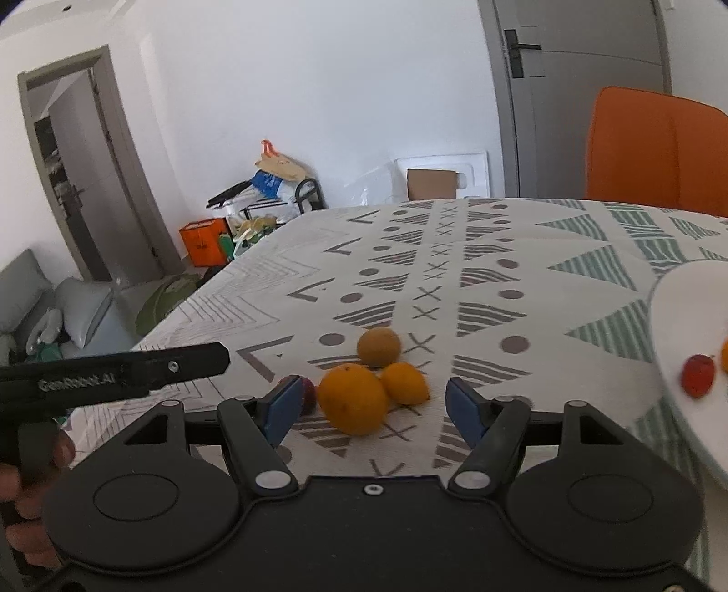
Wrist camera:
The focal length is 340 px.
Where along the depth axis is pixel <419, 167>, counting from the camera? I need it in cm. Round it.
156 cm.
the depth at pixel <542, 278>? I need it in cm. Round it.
That's 25 cm.
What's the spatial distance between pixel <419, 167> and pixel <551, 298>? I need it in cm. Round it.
I get 148 cm.
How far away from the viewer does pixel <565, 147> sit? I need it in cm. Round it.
It's 124 cm away.
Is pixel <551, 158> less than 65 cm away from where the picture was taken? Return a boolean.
false
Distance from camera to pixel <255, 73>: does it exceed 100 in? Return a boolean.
false
